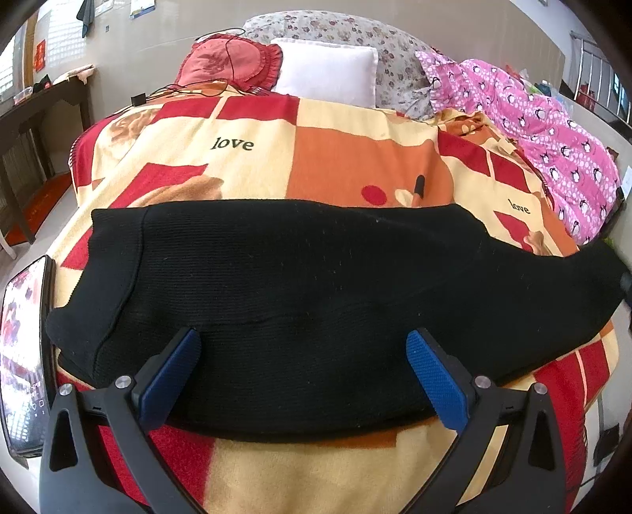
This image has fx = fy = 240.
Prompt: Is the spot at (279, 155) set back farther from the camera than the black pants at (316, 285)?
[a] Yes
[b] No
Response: [a] Yes

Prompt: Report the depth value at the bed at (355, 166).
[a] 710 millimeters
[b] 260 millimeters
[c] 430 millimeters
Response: [b] 260 millimeters

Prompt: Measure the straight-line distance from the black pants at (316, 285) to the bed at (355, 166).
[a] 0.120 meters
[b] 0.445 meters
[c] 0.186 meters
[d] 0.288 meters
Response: [c] 0.186 meters

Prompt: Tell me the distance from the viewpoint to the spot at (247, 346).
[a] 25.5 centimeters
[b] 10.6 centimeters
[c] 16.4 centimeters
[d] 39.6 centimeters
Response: [b] 10.6 centimeters

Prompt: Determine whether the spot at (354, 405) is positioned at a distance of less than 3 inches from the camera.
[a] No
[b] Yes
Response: [a] No

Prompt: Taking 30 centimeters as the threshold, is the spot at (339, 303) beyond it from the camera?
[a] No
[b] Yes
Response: [a] No

